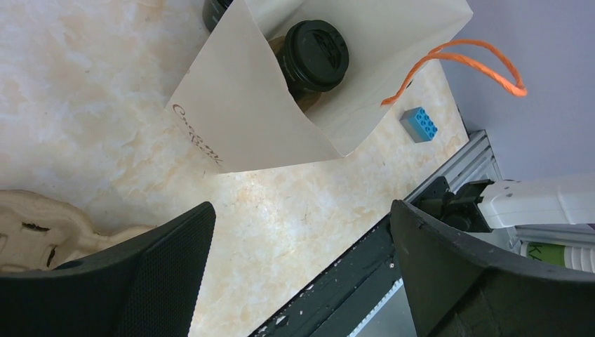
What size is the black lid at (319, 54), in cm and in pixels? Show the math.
True span ≈ 8.5 cm
Edge pixels: (300, 22), (338, 84)
Apparent span = sqrt((338 - 300)^2 + (84 - 22)^2) = 73 px
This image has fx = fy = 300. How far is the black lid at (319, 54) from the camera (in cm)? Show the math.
Distance from the camera = focal length * true span / apparent span = 300 * 8.5 / 73 = 34.9 cm
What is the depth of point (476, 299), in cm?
7.6
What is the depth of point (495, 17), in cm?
62.5
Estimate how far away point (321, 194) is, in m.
0.504
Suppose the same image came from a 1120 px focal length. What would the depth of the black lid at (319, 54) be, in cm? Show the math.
Distance from the camera = focal length * true span / apparent span = 1120 * 8.5 / 73 = 130.4 cm
